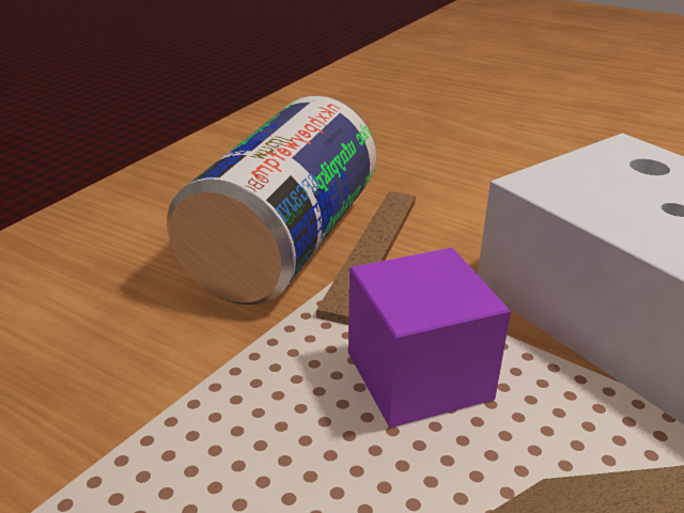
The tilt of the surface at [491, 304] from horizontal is 0 degrees.
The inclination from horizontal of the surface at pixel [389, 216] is 0 degrees.
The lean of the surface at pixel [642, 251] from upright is 89 degrees.
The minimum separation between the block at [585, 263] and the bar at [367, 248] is 0.050 metres.
